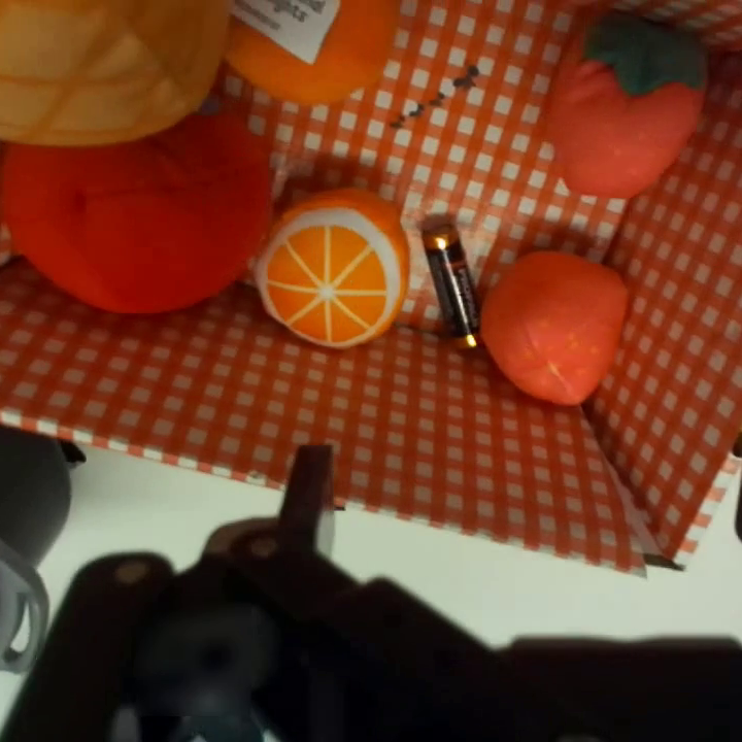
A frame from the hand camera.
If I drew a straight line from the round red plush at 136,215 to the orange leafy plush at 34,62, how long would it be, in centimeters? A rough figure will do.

Straight line: 7 cm.

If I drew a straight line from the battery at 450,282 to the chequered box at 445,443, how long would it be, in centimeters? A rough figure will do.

Straight line: 7 cm.

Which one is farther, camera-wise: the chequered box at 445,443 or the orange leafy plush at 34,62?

The chequered box, I'd say.

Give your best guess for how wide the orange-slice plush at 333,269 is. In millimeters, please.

My estimate is 53 mm.

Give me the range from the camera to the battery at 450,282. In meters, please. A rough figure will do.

I'd estimate 0.29 m.

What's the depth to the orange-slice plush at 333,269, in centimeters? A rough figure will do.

That's 26 cm.

